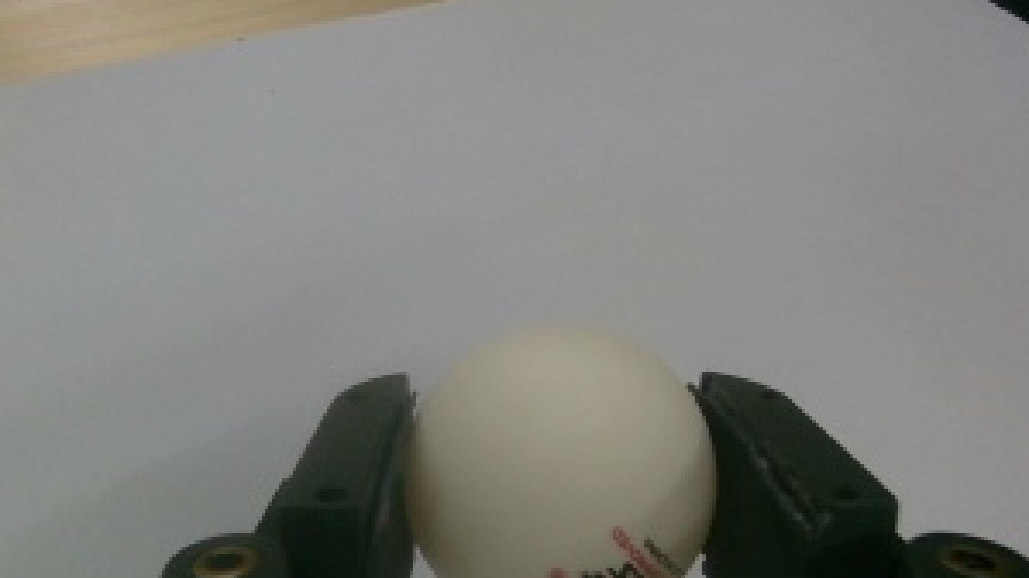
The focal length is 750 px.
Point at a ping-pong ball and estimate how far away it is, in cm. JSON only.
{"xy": [559, 455], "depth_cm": 6.9}
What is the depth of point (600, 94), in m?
0.301
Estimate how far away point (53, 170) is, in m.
0.229
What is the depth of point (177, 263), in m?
0.214
